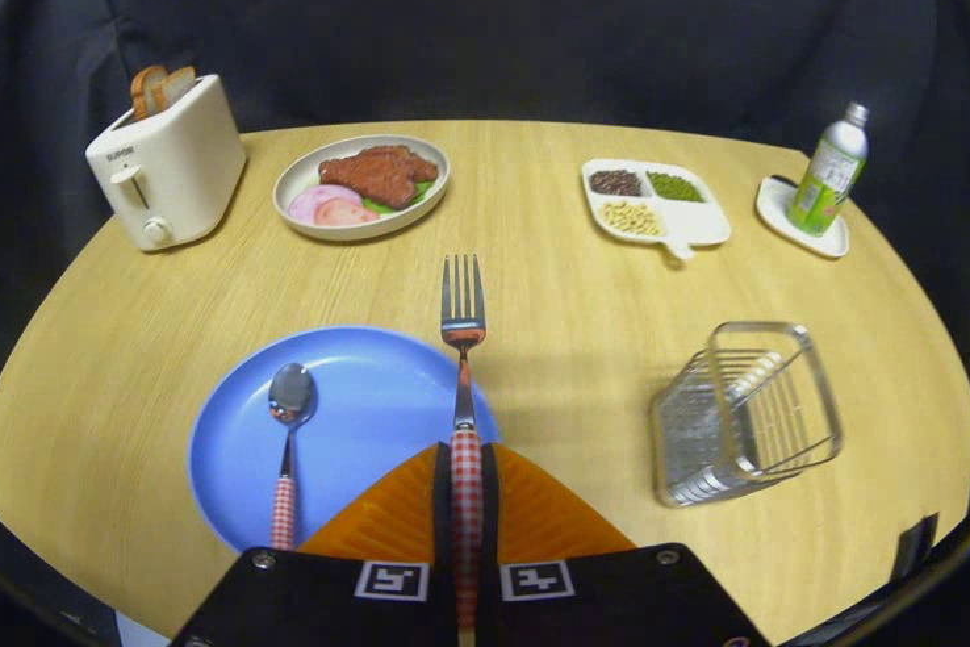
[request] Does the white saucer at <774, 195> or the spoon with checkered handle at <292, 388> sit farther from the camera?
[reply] white saucer
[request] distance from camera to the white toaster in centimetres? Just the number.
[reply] 36.6
